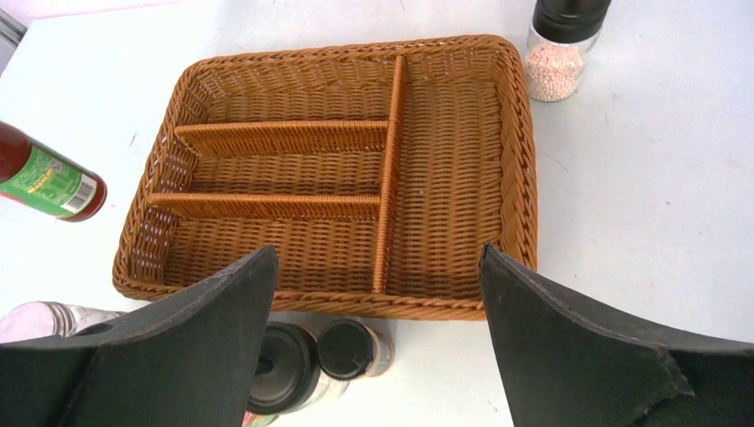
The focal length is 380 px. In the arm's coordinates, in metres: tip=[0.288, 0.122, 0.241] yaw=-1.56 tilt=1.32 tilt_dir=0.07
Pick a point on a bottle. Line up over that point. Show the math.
Bottle: at (45, 181)
Where the gripper would land: (429, 332)
Offset right in the image: about -0.296 m
Offset up in the image: about 0.106 m
Image right, in the arm's axes = (cos(yaw), sin(yaw)) = (cos(-1.56), sin(-1.56)) = (0.011, -1.000)
Image up, in the arm's axes = (-sin(yaw), cos(yaw)) = (1.000, 0.011)
Move = offset right * image right + offset up * image up = -0.296 * (0.011, -1.000) + 0.106 * (1.000, 0.011) = (0.103, 0.297) m
Target = tip + move = (0.288, 0.122) + (0.103, 0.297) = (0.391, 0.419) m
Length of the move = sqrt(0.103^2 + 0.297^2) = 0.314 m
Lined up before the move (within 0.02 m)? 0.314 >= 0.02, so no
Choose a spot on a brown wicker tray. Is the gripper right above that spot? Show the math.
Brown wicker tray: at (344, 153)
Where the gripper would land: (429, 332)
Offset right in the image: about -0.086 m
Offset up in the image: about 0.199 m
Image right, in the arm's axes = (cos(yaw), sin(yaw)) = (cos(-1.56), sin(-1.56)) = (0.011, -1.000)
Image up, in the arm's axes = (-sin(yaw), cos(yaw)) = (1.000, 0.011)
Move = offset right * image right + offset up * image up = -0.086 * (0.011, -1.000) + 0.199 * (1.000, 0.011) = (0.198, 0.088) m
Target = tip + move = (0.288, 0.122) + (0.198, 0.088) = (0.486, 0.210) m
Length of the move = sqrt(0.198^2 + 0.088^2) = 0.217 m
Lined up (within 0.02 m)? 0.217 >= 0.02, so no
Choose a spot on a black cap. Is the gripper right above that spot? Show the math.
Black cap: at (566, 21)
Where the gripper would land: (429, 332)
Offset right in the image: about 0.145 m
Offset up in the image: about 0.250 m
Image right, in the arm's axes = (cos(yaw), sin(yaw)) = (cos(-1.56), sin(-1.56)) = (0.011, -1.000)
Image up, in the arm's axes = (-sin(yaw), cos(yaw)) = (1.000, 0.011)
Move = offset right * image right + offset up * image up = 0.145 * (0.011, -1.000) + 0.250 * (1.000, 0.011) = (0.252, -0.142) m
Target = tip + move = (0.288, 0.122) + (0.252, -0.142) = (0.540, -0.020) m
Length of the move = sqrt(0.252^2 + (-0.142)^2) = 0.289 m
Lined up (within 0.02 m)? 0.289 >= 0.02, so no
